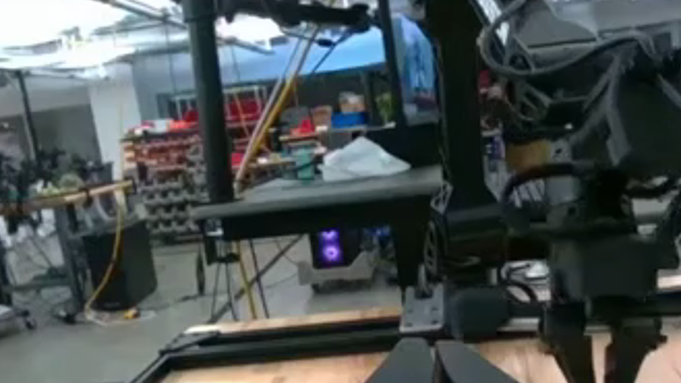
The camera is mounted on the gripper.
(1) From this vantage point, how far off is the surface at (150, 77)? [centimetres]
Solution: 505.6 centimetres.
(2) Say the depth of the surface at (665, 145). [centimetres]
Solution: 36.2 centimetres.
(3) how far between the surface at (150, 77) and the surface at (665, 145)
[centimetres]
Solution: 501.2 centimetres.
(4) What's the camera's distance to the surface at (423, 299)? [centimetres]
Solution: 89.4 centimetres.
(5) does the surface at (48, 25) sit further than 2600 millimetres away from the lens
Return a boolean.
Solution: True
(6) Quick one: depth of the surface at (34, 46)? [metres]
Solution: 4.990 metres.
